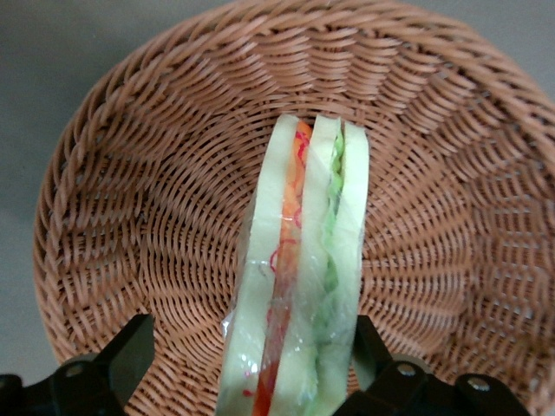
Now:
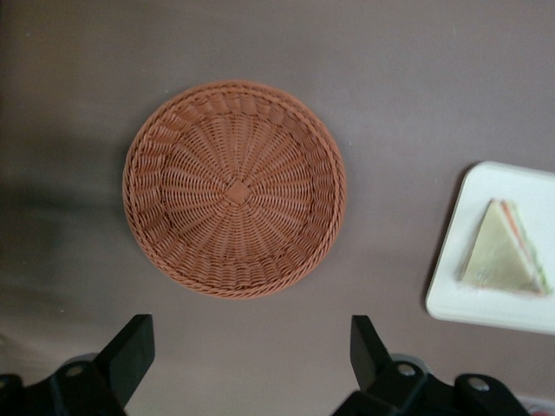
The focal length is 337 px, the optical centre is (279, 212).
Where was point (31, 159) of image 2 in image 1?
out of view
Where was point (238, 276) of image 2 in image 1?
out of view
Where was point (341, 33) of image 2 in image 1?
out of view
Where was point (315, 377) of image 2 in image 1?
out of view
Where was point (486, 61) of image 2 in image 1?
out of view
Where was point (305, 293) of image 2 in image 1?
out of view
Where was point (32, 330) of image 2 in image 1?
out of view
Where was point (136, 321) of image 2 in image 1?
on the gripper
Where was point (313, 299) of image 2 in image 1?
out of view
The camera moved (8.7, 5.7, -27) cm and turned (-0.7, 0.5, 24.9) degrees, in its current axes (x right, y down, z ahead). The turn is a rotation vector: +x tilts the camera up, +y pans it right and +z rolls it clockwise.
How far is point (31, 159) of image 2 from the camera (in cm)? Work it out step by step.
Same point in image 1: out of view, so can't triangulate
Estimated depth ≈ 46.6 cm
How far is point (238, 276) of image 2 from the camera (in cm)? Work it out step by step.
Same point in image 1: out of view, so can't triangulate
Estimated depth ≈ 49.4 cm
